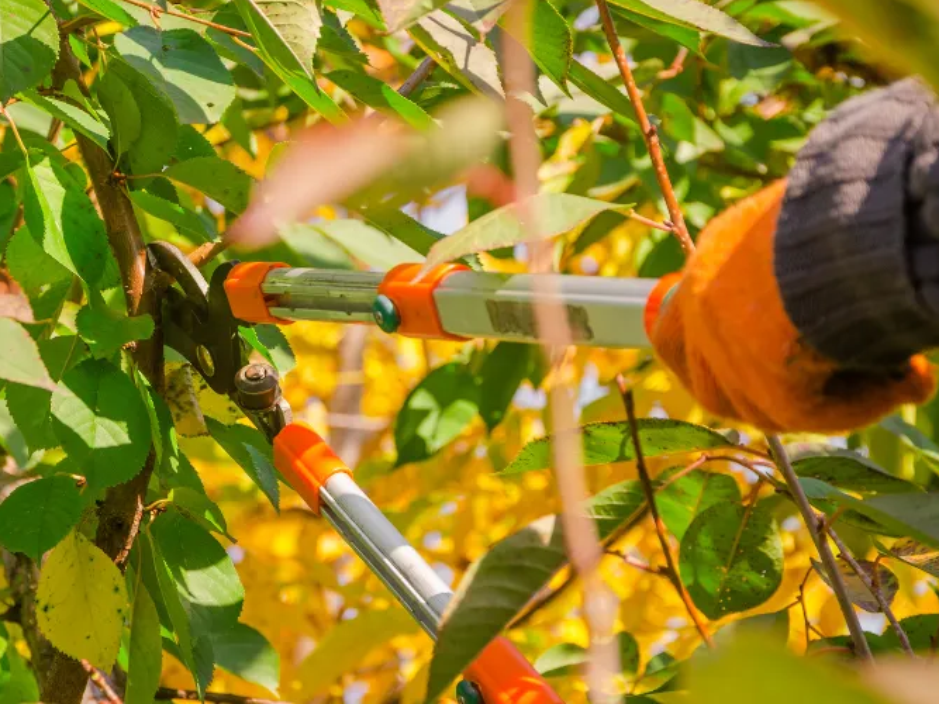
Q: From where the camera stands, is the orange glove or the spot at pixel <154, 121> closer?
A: the orange glove
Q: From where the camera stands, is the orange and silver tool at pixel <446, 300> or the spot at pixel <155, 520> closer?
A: the orange and silver tool at pixel <446, 300>
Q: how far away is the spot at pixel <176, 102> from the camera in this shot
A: 46.9 inches
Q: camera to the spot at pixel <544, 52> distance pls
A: 44.9 inches
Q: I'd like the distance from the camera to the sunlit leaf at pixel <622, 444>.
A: 46.6 inches
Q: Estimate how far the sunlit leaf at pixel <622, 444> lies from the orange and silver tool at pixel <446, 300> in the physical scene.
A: 7.2 inches
